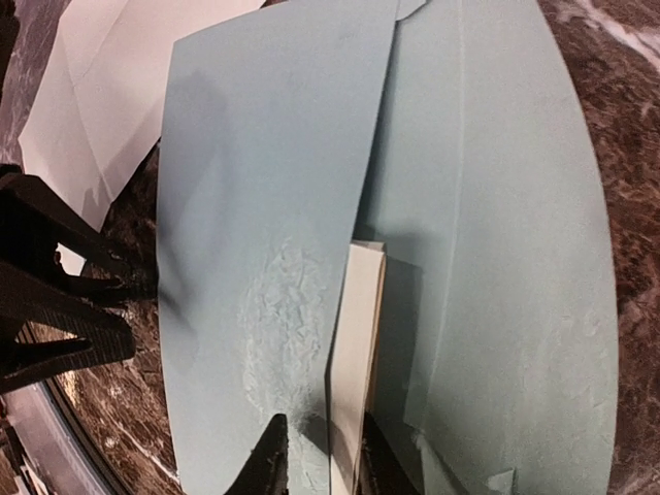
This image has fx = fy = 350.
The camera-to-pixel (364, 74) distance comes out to 87 millimetres.
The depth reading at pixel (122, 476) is 195 millimetres.
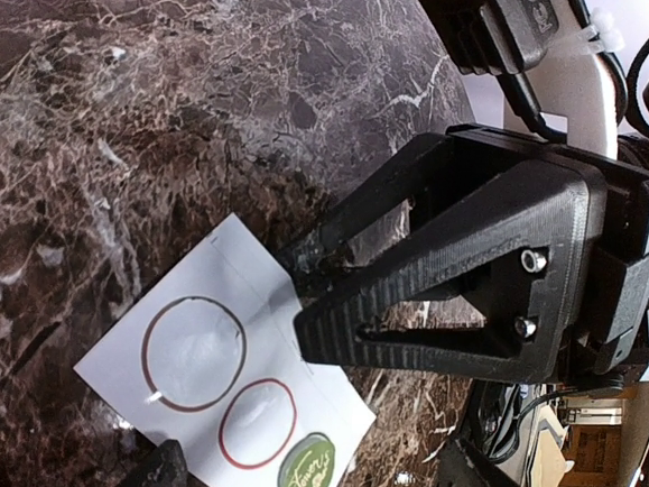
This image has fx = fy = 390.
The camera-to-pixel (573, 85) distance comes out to 98 millimetres.
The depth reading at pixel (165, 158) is 101 millimetres.
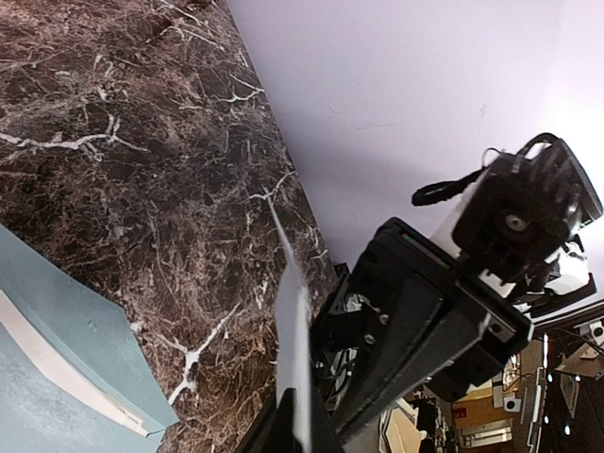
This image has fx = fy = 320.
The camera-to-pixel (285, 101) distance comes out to 668 millimetres.
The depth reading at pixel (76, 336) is 178 millimetres.
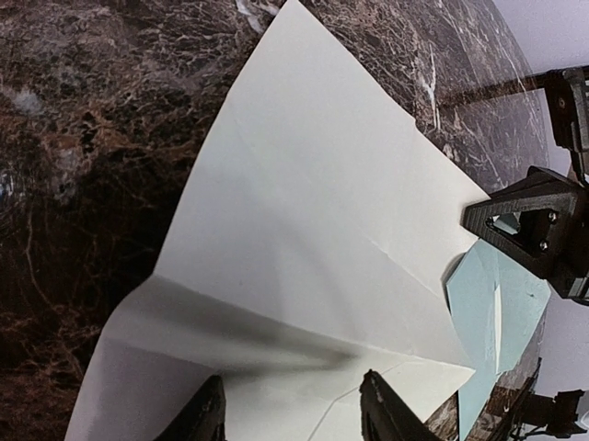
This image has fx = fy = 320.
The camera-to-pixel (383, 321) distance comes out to 140 millimetres.
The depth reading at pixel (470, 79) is 234 millimetres.
